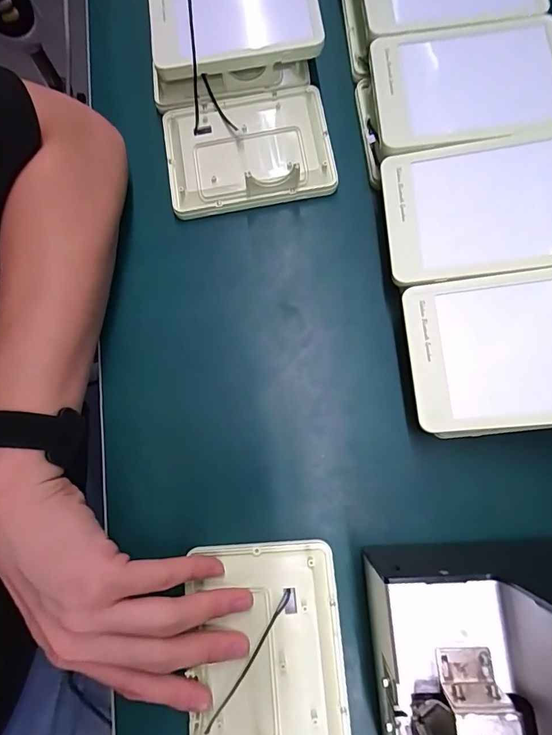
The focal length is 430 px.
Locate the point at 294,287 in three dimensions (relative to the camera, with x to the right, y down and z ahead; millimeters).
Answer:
(14, -63, 334)

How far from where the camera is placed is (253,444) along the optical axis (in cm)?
30.6

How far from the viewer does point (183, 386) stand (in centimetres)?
30.8

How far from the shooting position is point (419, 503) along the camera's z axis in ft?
0.97

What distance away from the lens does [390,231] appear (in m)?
0.30

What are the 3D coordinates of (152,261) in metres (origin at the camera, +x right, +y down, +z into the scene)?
(-0.097, -0.083, 0.330)

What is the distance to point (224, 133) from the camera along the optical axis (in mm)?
343

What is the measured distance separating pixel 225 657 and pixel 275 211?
0.32 metres

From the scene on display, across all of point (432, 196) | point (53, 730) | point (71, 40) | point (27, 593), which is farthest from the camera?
point (71, 40)

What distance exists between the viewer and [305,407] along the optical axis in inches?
12.31

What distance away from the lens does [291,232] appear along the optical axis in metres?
0.35

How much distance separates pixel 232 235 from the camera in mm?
345

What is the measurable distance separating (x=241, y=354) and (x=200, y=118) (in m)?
0.20

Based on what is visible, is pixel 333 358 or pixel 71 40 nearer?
pixel 333 358

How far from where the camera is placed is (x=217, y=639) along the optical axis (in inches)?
10.12

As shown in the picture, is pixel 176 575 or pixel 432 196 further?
pixel 432 196

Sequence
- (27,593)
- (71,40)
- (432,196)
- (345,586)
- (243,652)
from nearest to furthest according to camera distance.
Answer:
(27,593)
(243,652)
(345,586)
(432,196)
(71,40)

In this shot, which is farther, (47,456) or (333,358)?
(333,358)

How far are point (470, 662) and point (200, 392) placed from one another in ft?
0.72

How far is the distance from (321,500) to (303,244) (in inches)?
7.80

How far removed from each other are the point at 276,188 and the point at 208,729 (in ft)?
1.21

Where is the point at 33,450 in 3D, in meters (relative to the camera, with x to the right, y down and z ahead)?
(-0.141, 0.048, 0.241)

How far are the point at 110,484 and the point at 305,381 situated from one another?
15.7 centimetres
